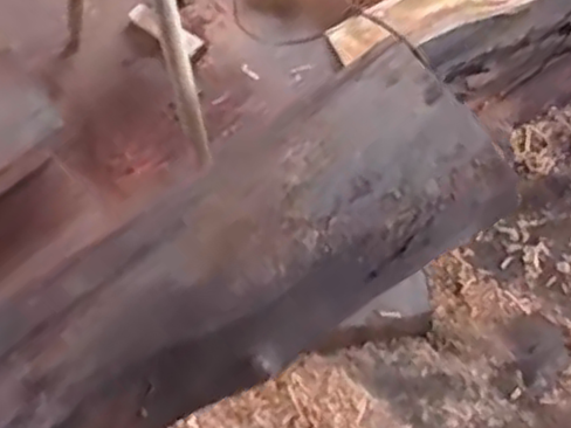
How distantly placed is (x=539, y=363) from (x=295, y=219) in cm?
93.1

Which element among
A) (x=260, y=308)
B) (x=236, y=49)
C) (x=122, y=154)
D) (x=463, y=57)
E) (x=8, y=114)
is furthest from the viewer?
(x=236, y=49)

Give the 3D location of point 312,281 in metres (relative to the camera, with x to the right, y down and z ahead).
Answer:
(0.030, 0.071, 0.841)

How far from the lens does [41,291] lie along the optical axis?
87.0 centimetres

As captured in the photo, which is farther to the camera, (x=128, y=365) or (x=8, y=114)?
(x=8, y=114)

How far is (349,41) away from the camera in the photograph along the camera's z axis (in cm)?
154.5

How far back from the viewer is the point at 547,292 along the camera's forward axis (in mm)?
1644

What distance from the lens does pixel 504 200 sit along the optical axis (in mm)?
844

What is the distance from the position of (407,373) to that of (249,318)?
0.844 metres

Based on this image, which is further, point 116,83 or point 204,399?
point 116,83

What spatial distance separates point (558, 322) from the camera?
161.9cm

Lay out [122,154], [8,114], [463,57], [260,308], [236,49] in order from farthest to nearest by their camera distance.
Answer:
[236,49], [122,154], [463,57], [8,114], [260,308]

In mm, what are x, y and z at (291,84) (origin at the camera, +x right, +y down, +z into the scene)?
(18, -310, 1927)

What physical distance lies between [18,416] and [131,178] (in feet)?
3.529

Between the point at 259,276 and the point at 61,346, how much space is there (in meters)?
0.214

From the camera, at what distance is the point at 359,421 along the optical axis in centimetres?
156.9

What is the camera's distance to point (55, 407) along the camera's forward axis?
0.826m

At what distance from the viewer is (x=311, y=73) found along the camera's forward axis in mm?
1943

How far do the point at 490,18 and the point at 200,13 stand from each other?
0.847 m

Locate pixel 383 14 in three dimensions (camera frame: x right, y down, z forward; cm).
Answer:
(19.2, -39.1, 155.9)

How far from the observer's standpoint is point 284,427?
1.596 meters

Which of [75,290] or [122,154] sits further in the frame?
[122,154]

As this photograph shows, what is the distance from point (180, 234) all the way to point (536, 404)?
0.989m
